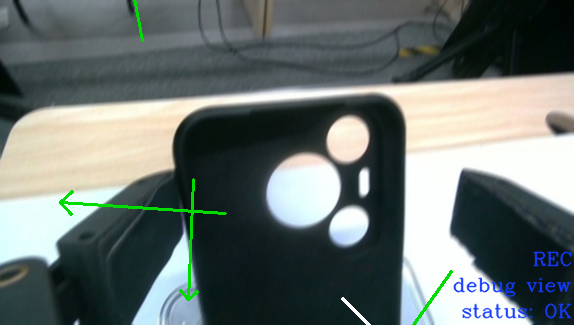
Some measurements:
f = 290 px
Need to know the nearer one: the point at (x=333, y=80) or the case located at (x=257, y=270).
the case located at (x=257, y=270)
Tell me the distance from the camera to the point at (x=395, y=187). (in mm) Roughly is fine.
I'd say 93mm.
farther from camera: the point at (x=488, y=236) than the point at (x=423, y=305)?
no
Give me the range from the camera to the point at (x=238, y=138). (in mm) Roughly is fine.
It's roughly 85mm from the lens.
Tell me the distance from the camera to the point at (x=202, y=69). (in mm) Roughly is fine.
That's 1279mm.
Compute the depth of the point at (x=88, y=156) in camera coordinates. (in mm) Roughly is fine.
I'd say 235mm.
